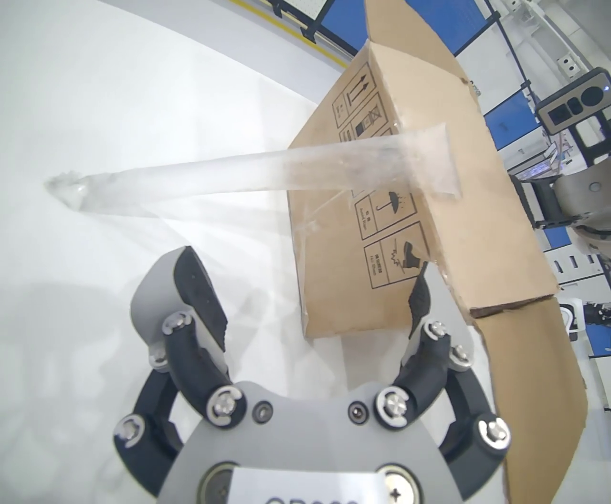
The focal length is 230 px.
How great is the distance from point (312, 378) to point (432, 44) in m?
0.419

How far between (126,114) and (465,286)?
0.319 meters

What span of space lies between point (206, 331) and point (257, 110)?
0.332m

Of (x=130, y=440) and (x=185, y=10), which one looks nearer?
(x=130, y=440)

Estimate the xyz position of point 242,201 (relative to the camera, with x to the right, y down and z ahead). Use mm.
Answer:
(-77, -57, 253)

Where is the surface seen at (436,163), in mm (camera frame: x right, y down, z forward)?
(78, -56, 142)

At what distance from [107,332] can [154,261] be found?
0.198ft

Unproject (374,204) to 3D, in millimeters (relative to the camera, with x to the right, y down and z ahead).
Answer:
(46, -35, 167)

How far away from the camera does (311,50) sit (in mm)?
1844

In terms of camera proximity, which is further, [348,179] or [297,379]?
[297,379]

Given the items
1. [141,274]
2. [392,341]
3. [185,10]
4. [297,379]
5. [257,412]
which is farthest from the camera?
[185,10]

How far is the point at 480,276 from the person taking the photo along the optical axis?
0.136 meters

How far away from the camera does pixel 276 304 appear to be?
233 mm

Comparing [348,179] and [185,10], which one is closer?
[348,179]

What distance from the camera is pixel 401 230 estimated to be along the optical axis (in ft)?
0.481

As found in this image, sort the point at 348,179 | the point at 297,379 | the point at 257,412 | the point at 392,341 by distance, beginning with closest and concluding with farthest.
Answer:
1. the point at 257,412
2. the point at 348,179
3. the point at 297,379
4. the point at 392,341

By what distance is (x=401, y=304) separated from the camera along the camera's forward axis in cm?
14.2

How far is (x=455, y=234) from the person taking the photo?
0.449 ft

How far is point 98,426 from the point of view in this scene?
0.436 feet

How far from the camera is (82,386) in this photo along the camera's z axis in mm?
135

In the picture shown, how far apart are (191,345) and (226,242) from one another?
0.533 ft

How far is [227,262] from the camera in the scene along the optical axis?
8.63 inches

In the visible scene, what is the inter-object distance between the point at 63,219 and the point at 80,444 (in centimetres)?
15.2
